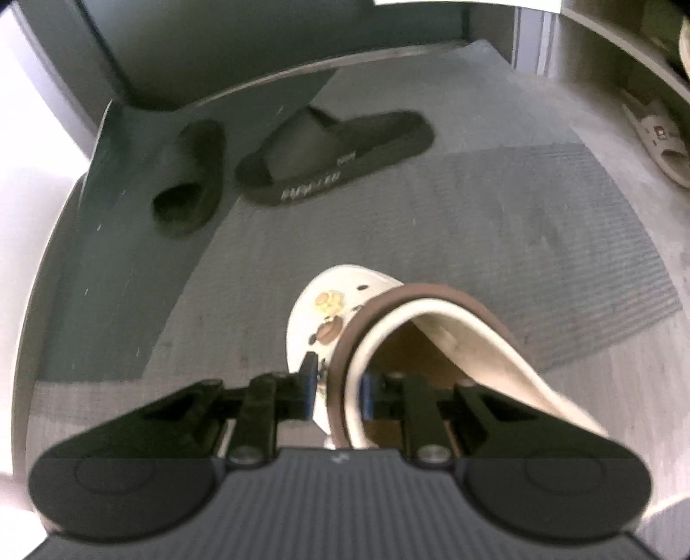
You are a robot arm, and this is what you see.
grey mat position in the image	(538, 224)
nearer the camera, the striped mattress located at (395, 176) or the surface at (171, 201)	not visible
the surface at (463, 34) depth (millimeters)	539
